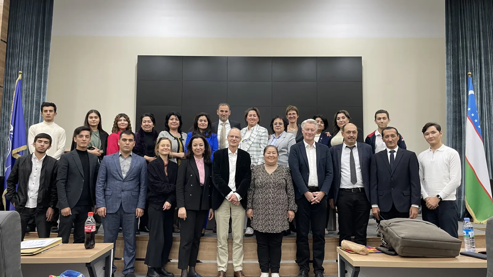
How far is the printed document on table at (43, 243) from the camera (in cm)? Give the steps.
Opposite edges: (20, 242), (60, 239)
True size: about 29.4 cm
Size in pixels = sqrt((60 - 20)^2 + (242 - 239)^2) = 40 px
Focal length: about 330 px
Depth = focal length * true size / size in pixels = 330 * 29.4 / 40 = 242.6 cm
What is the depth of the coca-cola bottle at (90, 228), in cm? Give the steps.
Opposite edges: (90, 212), (90, 248)
True size: about 27.6 cm
Size in pixels = 248 - 212 = 36 px
Depth = focal length * true size / size in pixels = 330 * 27.6 / 36 = 253.0 cm
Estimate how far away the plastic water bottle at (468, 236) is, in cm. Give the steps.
Opposite edges: (466, 217), (470, 251)
True size: about 27.3 cm
Size in pixels = sqrt((470 - 466)^2 + (251 - 217)^2) = 34 px
Depth = focal length * true size / size in pixels = 330 * 27.3 / 34 = 265.0 cm
